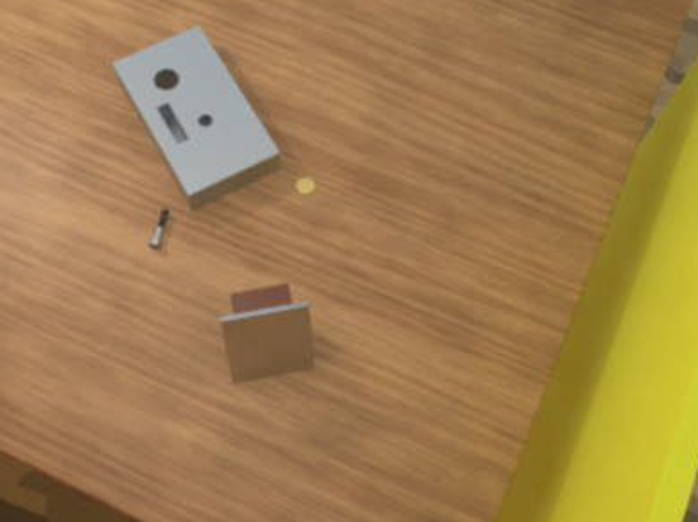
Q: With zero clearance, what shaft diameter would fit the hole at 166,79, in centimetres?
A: 2.9 cm
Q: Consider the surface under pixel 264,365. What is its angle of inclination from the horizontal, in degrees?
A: 67 deg
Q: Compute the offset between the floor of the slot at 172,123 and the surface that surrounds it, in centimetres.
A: 2.7 cm
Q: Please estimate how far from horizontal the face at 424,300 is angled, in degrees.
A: 0 deg
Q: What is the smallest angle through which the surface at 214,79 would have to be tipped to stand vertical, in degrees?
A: 90 deg
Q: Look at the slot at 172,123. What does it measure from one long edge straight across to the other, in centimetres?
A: 1.4 cm
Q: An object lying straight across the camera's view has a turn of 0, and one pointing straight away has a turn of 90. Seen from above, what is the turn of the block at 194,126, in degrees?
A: 60 deg
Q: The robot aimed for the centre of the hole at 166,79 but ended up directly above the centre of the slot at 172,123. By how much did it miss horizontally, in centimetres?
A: 5.8 cm
